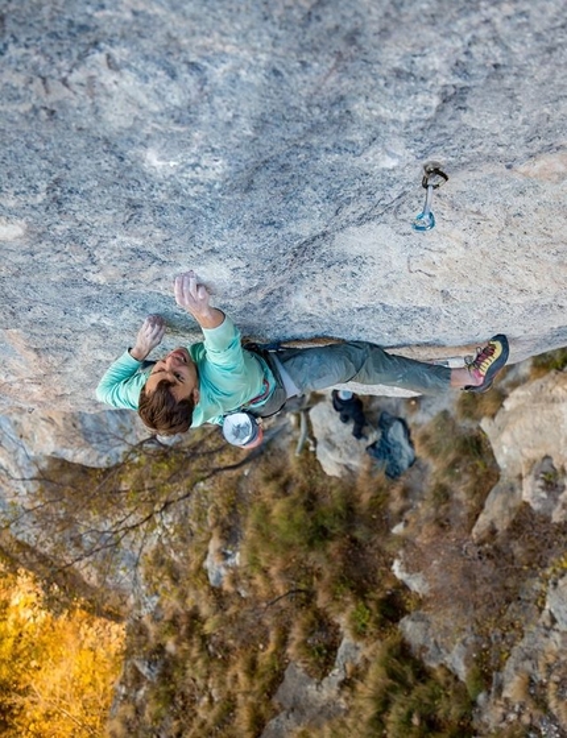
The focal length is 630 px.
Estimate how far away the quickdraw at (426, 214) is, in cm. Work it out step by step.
Endpoints: (437, 163), (424, 231)
Actual size: about 29.7 cm
Size in pixels = sqrt((437 - 424)^2 + (231 - 163)^2) = 69 px
Distance from the camera = focal length * actual size / size in pixels = 630 * 29.7 / 69 = 271.2 cm
